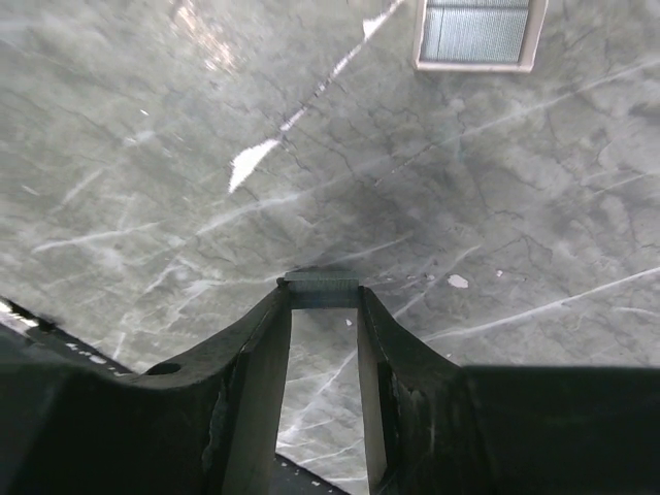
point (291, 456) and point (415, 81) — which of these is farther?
point (291, 456)

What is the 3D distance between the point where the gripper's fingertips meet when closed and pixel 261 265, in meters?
0.03

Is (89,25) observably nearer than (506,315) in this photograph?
Yes

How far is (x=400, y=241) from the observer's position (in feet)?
0.48

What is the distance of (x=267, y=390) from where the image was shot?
0.10 metres

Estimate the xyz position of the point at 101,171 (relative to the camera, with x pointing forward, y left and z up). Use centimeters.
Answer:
(13.6, 7.9, 2.5)

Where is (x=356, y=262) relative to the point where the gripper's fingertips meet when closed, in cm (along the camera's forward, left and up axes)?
(0.1, -1.2, 1.2)

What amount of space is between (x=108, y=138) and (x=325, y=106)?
2.79 inches

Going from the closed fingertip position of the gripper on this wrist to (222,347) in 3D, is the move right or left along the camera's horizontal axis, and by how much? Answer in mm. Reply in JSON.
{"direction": "left", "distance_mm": 20}

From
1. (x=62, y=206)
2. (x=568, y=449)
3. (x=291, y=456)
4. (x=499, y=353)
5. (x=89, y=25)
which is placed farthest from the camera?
(x=291, y=456)

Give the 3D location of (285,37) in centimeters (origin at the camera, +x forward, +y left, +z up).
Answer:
(11.4, 1.5, 5.9)

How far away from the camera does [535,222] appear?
0.460 feet

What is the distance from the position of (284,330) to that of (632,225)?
12.5 centimetres

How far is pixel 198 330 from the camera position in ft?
0.56

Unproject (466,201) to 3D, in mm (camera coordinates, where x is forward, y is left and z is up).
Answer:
(137, -44, 15)

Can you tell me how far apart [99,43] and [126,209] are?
0.174ft

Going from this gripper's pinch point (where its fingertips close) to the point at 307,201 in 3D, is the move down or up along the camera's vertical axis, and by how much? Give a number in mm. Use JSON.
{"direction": "up", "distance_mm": 33}

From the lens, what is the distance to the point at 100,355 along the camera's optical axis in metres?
0.18

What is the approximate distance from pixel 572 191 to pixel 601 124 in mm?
22

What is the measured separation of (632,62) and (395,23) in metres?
0.07

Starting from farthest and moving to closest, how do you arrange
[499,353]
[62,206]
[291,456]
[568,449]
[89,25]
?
1. [291,456]
2. [499,353]
3. [62,206]
4. [89,25]
5. [568,449]

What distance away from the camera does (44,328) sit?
0.562 ft

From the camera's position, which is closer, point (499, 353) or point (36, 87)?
point (36, 87)

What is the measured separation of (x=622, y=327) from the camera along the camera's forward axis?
16.2 centimetres

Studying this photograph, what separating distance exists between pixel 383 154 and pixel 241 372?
8.1 cm

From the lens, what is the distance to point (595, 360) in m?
0.17

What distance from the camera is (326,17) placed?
111mm
